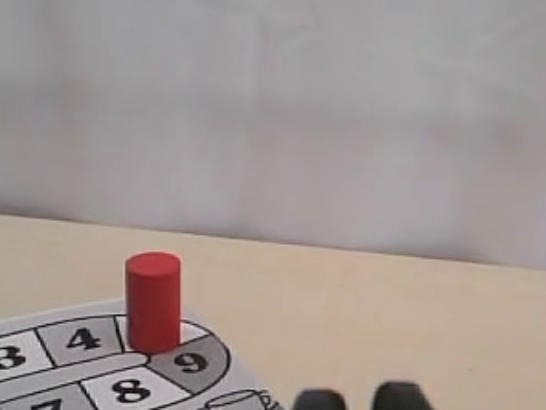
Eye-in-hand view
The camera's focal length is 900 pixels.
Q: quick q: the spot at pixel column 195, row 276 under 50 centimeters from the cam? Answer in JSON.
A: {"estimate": false}
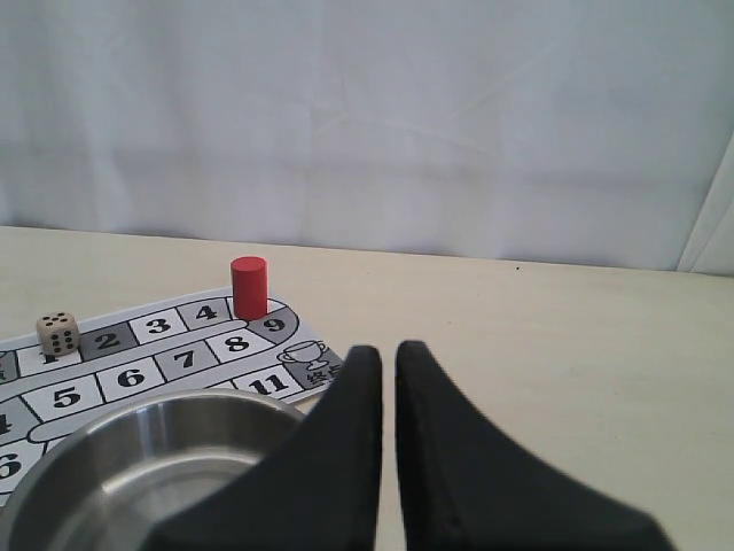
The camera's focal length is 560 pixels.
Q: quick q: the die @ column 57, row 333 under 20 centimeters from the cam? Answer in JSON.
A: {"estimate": false}
